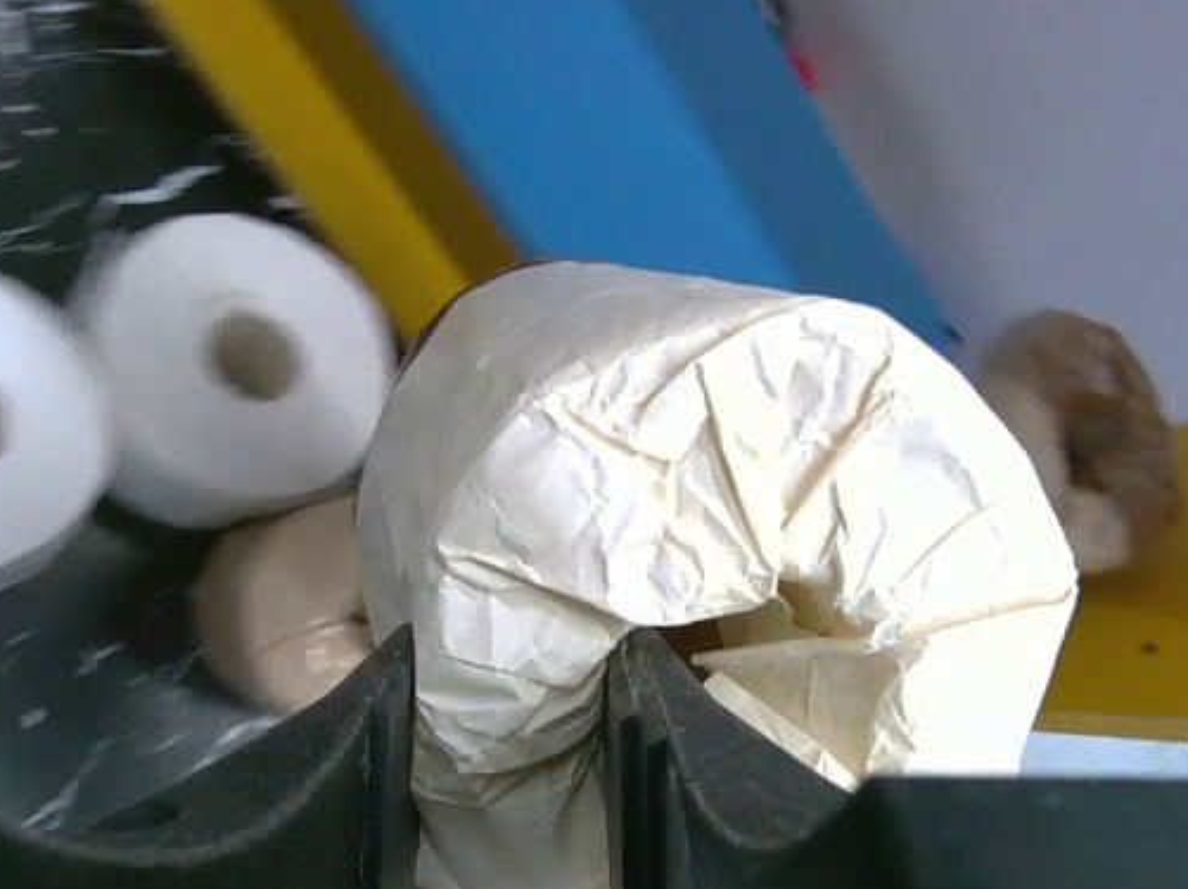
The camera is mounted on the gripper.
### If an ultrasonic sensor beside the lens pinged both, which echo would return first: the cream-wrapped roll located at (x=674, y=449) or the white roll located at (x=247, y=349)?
the cream-wrapped roll

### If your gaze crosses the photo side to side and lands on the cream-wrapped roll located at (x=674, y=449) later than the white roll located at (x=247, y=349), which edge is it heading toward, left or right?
right

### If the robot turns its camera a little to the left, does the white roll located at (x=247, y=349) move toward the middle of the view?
yes

